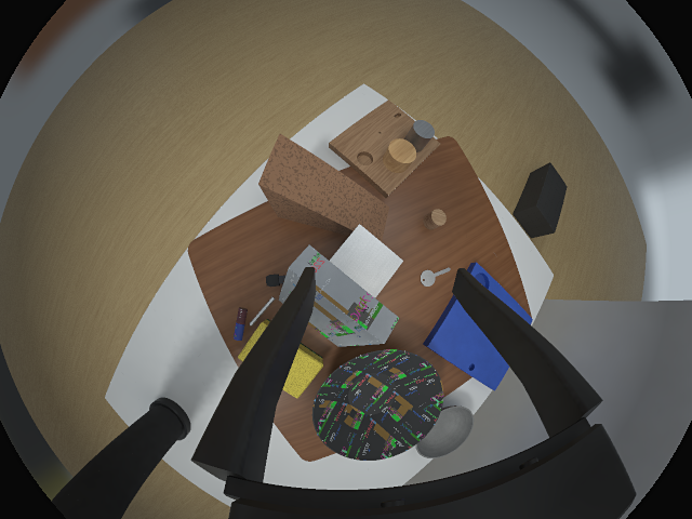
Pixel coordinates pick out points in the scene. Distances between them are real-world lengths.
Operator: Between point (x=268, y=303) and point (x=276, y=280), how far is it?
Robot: approximately 37 millimeters
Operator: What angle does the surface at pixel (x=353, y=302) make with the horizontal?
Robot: approximately 20°
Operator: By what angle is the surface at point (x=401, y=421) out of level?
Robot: approximately 46°
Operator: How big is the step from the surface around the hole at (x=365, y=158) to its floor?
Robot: approximately 12 millimeters
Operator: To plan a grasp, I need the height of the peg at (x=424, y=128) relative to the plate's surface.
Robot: approximately 47 millimeters
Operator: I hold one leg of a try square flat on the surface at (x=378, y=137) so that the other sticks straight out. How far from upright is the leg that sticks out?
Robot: approximately 0°
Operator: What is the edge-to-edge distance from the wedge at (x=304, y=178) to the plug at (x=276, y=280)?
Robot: approximately 83 millimeters
